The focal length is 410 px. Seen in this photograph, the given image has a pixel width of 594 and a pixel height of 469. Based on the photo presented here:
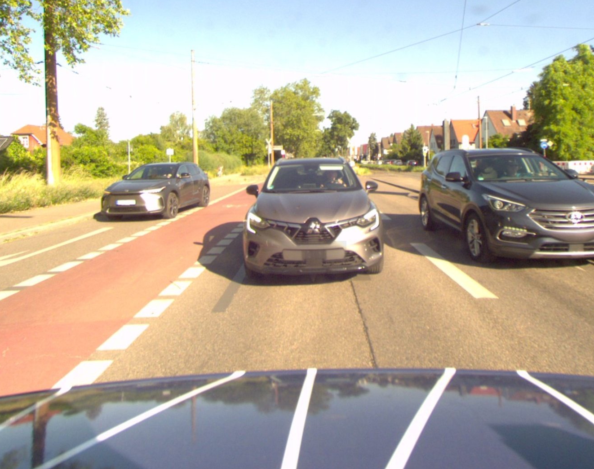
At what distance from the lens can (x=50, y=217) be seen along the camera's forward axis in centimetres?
1266

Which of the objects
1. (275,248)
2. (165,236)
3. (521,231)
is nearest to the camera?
(275,248)

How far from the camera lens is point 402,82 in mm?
19278

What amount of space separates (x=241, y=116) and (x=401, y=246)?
61.1 m

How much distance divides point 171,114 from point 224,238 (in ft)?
238

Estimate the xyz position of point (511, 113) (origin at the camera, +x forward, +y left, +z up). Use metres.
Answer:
(67.69, -37.64, 21.05)

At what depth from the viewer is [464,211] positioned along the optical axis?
6165 mm

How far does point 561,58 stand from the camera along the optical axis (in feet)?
130

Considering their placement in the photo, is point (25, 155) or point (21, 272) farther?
point (25, 155)

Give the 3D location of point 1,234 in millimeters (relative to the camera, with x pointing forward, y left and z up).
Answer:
(9981, 6885, 55)

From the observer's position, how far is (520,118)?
6678 cm

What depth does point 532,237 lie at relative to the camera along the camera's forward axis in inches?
206

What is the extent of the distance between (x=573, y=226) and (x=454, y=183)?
6.20ft

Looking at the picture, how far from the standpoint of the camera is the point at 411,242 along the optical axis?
8062mm

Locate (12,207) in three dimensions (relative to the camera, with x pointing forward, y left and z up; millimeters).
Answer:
(12251, 8218, 844)

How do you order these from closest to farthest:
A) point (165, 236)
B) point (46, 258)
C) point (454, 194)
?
point (454, 194) → point (46, 258) → point (165, 236)

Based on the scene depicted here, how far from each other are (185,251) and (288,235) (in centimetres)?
386

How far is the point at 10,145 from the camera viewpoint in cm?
3261

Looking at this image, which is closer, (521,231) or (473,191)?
(521,231)

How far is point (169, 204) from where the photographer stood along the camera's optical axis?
1146 cm

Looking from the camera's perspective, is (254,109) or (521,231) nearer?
(521,231)

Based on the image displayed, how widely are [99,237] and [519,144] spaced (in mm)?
47576

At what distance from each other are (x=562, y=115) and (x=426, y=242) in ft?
126
